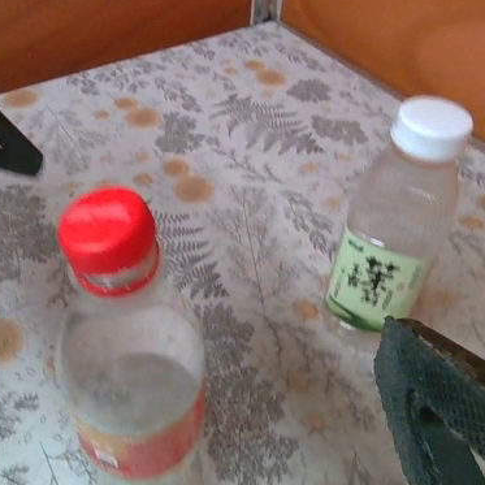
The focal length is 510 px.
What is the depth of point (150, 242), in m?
0.16
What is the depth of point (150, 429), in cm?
19.5
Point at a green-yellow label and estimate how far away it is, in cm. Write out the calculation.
Location: (376, 282)
Edges: (333, 269), (413, 302)
Span in pixels = sqrt((413 - 333)^2 + (302 - 269)^2) = 87 px
Actual span: about 5.6 cm
Distance = focal length * actual span / span in pixels = 510 * 5.6 / 87 = 32.8 cm
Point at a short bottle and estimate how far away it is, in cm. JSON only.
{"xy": [130, 347], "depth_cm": 18.1}
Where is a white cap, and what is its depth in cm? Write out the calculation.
Location: (431, 130)
Edges: (397, 118), (467, 141)
Span in pixels = sqrt((467 - 397)^2 + (141 - 118)^2) = 74 px
Actual span: about 3.8 cm
Distance = focal length * actual span / span in pixels = 510 * 3.8 / 74 = 26.2 cm
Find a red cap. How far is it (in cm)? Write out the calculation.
Location: (108, 228)
Edges: (61, 246), (152, 215)
Span in pixels = sqrt((152 - 61)^2 + (246 - 215)^2) = 96 px
Actual span: about 2.9 cm
Distance = focal length * actual span / span in pixels = 510 * 2.9 / 96 = 15.4 cm
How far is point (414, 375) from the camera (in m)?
0.08
